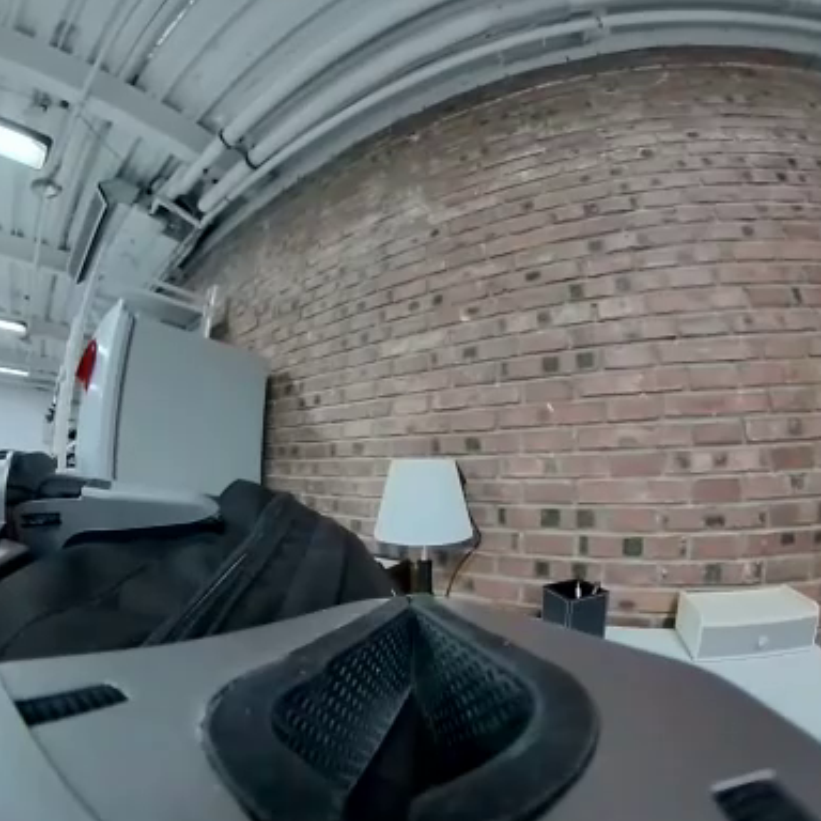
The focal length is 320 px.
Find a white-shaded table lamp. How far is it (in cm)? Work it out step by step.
Pixel: (424, 512)
Edges: (377, 524), (471, 524)
Size in pixels = 471 - 377 = 94 px
True size ~ 19.7 cm
Depth = focal length * true size / size in pixels = 320 * 19.7 / 94 = 67.1 cm
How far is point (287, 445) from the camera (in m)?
1.154
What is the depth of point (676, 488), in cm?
55.7
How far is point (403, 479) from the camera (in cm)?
66.9
